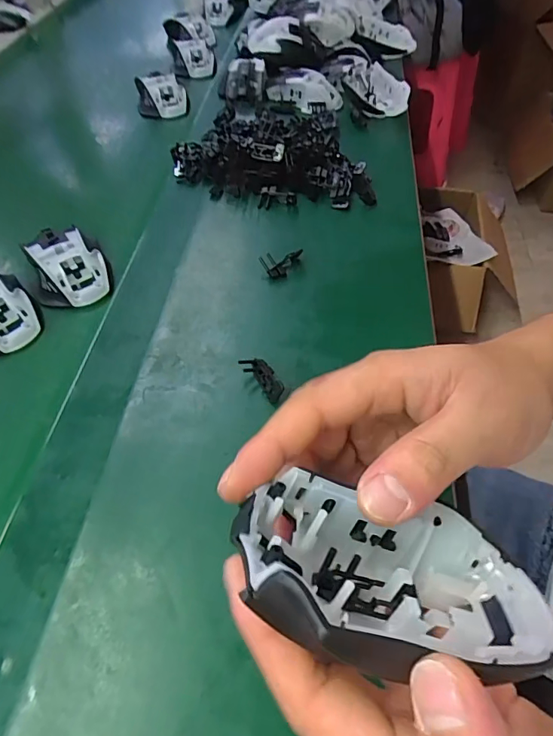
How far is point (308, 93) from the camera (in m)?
0.650
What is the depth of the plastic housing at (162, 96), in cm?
66.2
